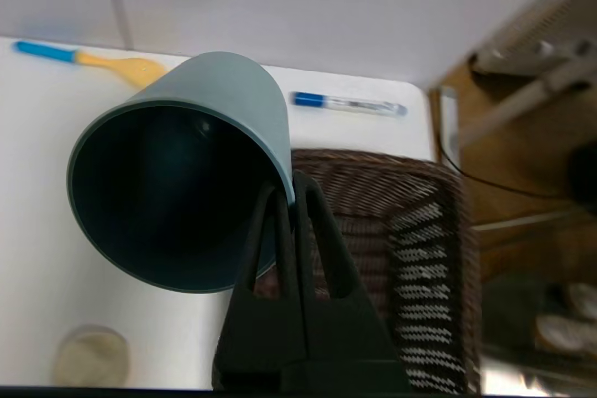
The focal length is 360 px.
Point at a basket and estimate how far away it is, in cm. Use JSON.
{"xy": [396, 182], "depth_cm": 39.8}
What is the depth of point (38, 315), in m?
0.359
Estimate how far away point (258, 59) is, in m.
0.479
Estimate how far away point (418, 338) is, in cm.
38.3
